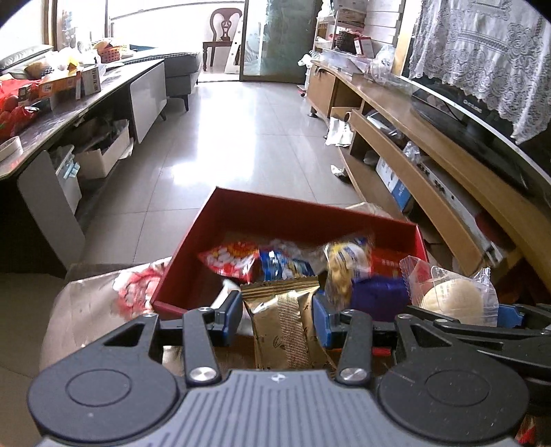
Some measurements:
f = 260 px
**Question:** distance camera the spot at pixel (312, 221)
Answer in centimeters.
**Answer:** Approximately 32.9 cm

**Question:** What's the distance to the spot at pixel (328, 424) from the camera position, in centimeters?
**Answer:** Approximately 4.2 cm

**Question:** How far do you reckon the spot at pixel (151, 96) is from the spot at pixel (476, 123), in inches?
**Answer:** Approximately 51.7 in

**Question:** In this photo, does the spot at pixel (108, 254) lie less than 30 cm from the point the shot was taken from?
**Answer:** No

